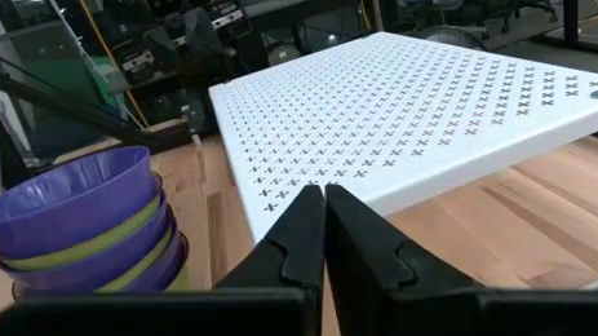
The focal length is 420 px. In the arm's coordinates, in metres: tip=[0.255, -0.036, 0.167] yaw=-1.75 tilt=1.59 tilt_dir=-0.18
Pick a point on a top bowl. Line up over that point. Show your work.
Top bowl: at (62, 207)
Spot straight below the gripper: (363, 331)
Offset right in the image ≈ -0.161 m
Offset up in the image ≈ 0.123 m
Image right, in the arm's axes = (cos(yaw), sin(yaw)) = (cos(-1.75), sin(-1.75)) = (-0.178, -0.984)
Image up, in the arm's axes = (-sin(yaw), cos(yaw)) = (0.984, -0.178)
Move = offset right × image right + offset up × image up = -0.161 × (-0.178, -0.984) + 0.123 × (0.984, -0.178) = (0.150, 0.137) m
Goal = tip + move = (0.255, -0.036) + (0.150, 0.137) = (0.405, 0.101) m
Length of the move = √(0.150² + 0.137²) = 0.203 m
Already lined up (within 0.02 m)? 0.203 ≥ 0.02, so no
